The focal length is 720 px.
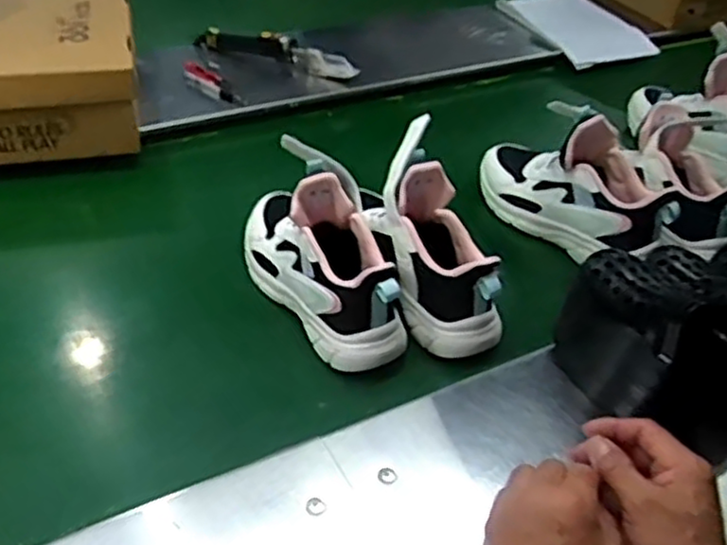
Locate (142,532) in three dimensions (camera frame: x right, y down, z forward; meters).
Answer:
(-0.158, 0.185, 0.516)

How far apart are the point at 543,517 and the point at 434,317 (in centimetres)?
26.7

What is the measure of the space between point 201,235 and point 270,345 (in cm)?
20.0

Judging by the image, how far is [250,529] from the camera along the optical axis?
529 millimetres

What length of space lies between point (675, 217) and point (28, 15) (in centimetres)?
83.7

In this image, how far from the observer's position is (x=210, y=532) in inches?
20.60

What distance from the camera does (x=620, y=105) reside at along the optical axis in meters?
1.136

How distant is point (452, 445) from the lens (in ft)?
1.936

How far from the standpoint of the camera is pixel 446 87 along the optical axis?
1.248 meters

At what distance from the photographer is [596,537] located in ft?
1.500

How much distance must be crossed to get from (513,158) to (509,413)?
400 mm

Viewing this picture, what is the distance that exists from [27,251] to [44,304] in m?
0.078

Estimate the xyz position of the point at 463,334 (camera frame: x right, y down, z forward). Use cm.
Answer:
(9.5, 5.9, 68.9)

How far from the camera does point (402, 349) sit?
26.83 inches

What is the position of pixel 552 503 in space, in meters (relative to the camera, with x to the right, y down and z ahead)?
(0.122, 0.149, 0.465)

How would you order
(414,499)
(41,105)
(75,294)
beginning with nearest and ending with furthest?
(414,499)
(75,294)
(41,105)

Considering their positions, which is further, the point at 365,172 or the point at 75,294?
the point at 365,172

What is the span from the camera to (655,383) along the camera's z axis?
559 mm

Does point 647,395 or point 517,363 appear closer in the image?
point 647,395

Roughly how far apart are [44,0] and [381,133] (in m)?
0.508

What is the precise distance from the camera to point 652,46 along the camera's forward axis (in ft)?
4.331

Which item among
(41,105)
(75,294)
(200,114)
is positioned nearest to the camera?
(75,294)

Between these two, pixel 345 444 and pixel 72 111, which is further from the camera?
pixel 72 111
